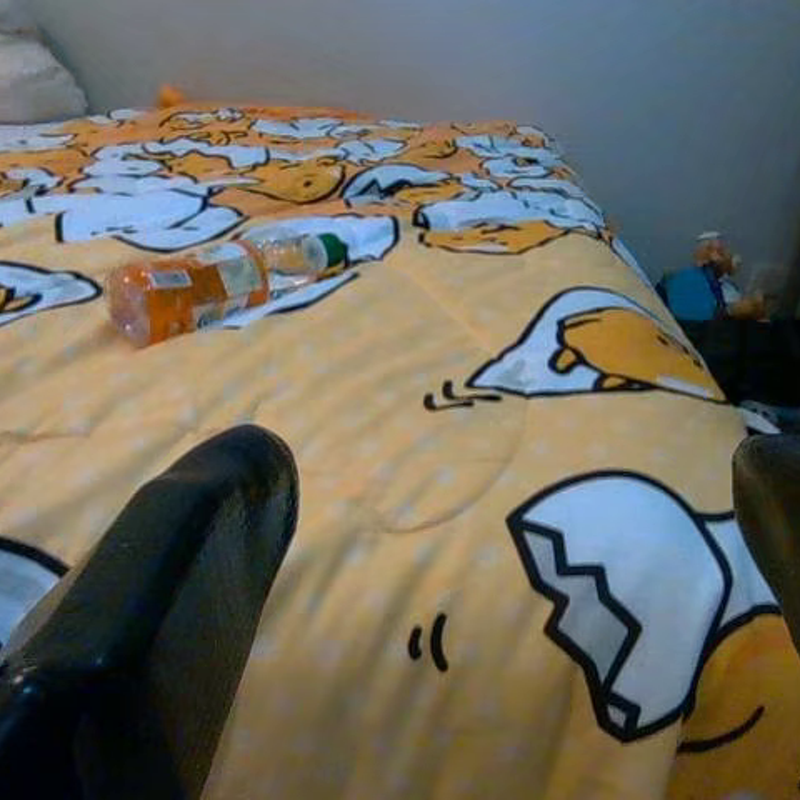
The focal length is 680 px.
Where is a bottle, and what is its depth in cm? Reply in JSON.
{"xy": [160, 299], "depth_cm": 41.7}
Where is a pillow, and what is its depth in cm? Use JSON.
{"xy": [27, 75], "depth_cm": 119.5}
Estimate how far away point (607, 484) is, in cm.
31.5
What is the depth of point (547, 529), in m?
0.299
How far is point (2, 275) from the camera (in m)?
0.483
